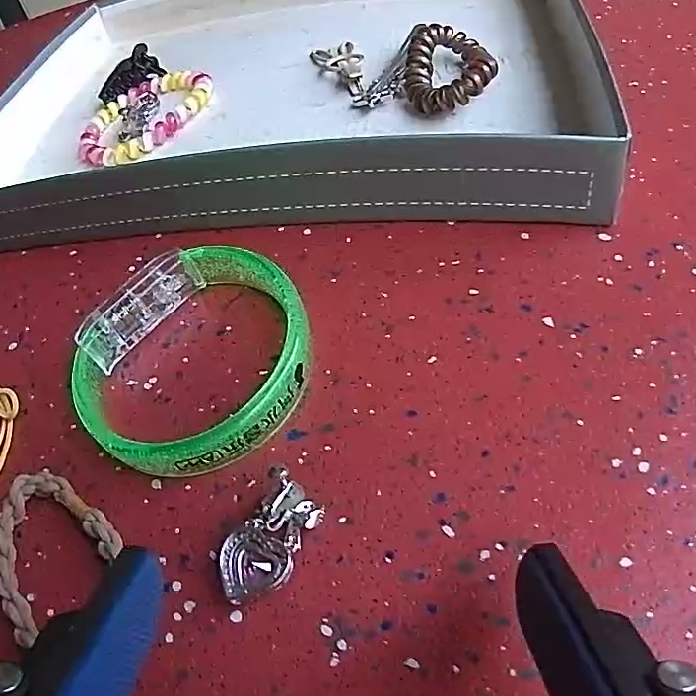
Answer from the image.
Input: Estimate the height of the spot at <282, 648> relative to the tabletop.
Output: 0.0 centimeters
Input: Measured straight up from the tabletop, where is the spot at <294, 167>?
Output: 2.7 centimeters
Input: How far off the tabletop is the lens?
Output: 14.1 centimeters
